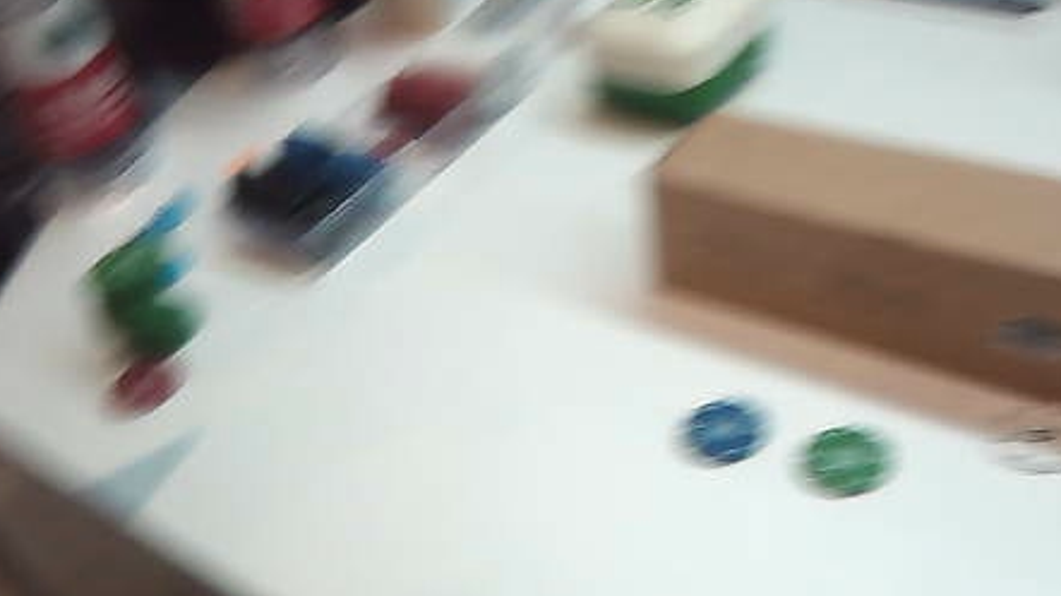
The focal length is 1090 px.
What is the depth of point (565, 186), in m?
0.643
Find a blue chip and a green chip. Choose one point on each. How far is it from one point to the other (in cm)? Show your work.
Blue chip: pixel (728, 428), depth ≈ 49.2 cm
Green chip: pixel (850, 462), depth ≈ 46.7 cm
Offset across the image ≈ 5.1 cm
Depth offset = 49.2 - 46.7 = 2.5 cm
Straight-line distance = √(offset across the image² + depth offset²) = √(5.1² + 2.5²) = 5.7 cm
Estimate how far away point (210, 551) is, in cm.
49.7
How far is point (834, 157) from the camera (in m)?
0.503
